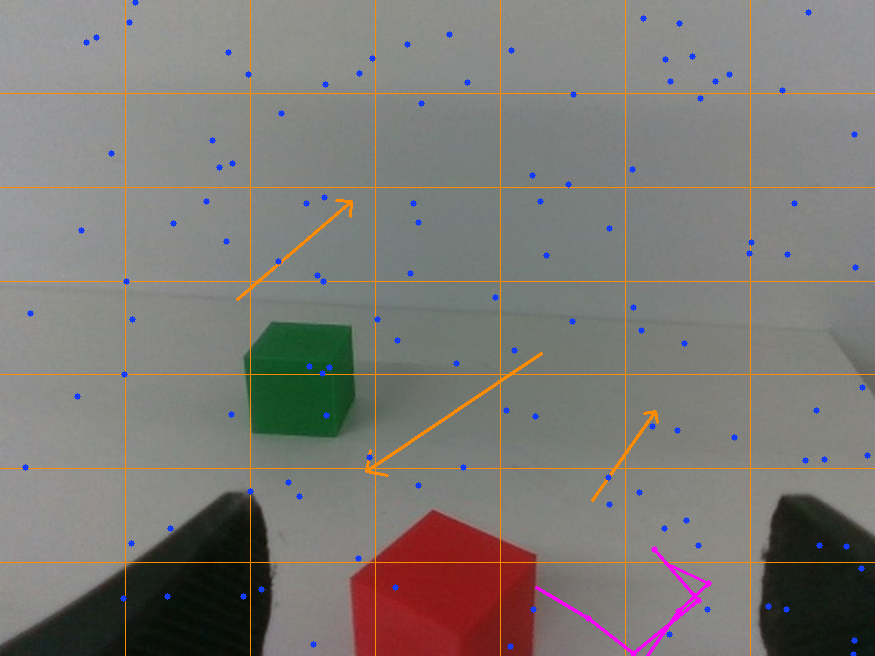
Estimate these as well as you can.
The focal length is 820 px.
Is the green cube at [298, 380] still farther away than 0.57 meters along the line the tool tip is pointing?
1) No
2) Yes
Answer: 1) No
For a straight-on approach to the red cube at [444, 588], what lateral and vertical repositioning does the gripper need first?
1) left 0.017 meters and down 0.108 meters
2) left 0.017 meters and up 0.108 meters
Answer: 1) left 0.017 meters and down 0.108 meters
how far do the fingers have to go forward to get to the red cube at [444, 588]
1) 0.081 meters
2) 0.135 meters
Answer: 2) 0.135 meters
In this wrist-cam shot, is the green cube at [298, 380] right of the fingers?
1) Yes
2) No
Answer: 2) No
